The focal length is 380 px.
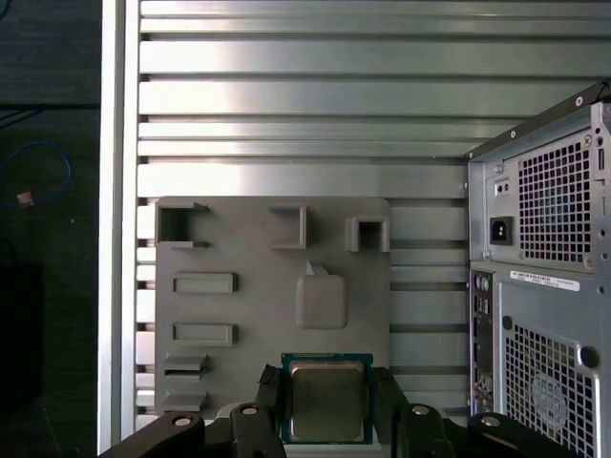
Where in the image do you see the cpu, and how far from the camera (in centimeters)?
(326, 402), 14.9 centimeters

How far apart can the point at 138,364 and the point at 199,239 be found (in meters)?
0.135

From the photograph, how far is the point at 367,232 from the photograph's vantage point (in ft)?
1.125

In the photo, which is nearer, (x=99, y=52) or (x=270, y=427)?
(x=270, y=427)

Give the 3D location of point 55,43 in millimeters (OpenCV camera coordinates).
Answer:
(-825, -628, 1231)

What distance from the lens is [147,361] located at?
1.168 ft

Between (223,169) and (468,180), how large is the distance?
230 mm

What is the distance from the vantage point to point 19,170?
1.216 m

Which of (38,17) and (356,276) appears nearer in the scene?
(356,276)

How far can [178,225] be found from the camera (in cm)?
34.9

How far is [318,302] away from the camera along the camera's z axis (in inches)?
8.31

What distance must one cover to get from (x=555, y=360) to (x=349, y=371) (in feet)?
0.515

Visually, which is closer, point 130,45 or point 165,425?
point 165,425

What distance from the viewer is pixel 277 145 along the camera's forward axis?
360 mm

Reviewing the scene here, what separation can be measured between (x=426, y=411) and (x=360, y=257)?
245 mm

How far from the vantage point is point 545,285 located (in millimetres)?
236

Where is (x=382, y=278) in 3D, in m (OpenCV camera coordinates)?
(0.071, 0.041, 0.351)

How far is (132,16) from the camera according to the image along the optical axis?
36.2 cm
